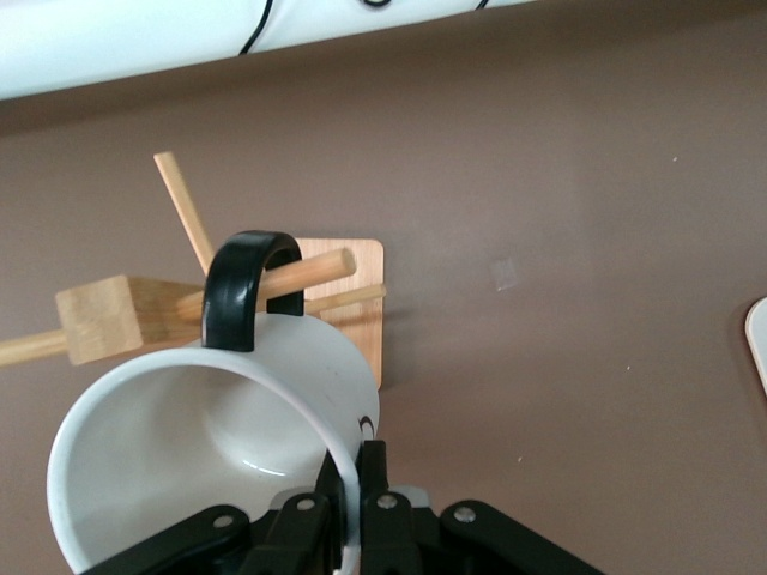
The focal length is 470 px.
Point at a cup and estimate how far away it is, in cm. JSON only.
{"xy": [230, 418], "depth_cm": 20.0}
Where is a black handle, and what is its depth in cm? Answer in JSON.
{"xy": [248, 252], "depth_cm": 13.6}
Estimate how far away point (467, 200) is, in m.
0.489
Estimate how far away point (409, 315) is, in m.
0.486
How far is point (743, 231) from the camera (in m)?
0.480
